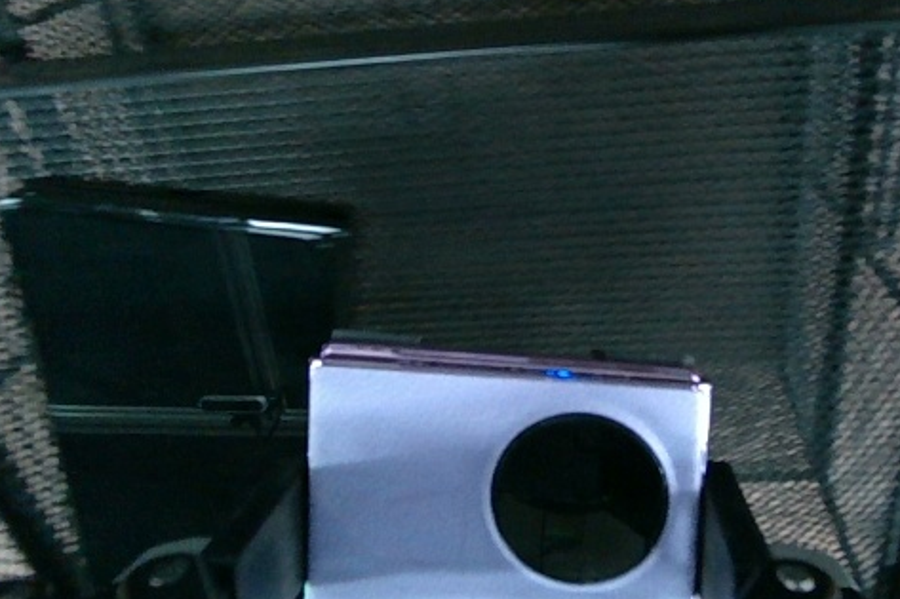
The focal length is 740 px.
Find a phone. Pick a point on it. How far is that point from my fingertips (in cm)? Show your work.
Where the fingertips would meet: pixel (510, 485), depth ≈ 16.4 cm
Phone: pixel (507, 521), depth ≈ 13.5 cm
Forward = object depth - fingertip depth = 13.5 - 16.4 = -2.9 cm
Right of the fingertips ≈ 0.1 cm
Down from the fingertips ≈ -0.4 cm
Straight-line distance = sqrt(forward^2 + right^2 + down^2) = sqrt((-2.9)^2 + 0.1^2 + (-0.4)^2) = 2.9 cm
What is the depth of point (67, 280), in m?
0.157
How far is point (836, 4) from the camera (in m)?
0.122
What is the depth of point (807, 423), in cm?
28.9
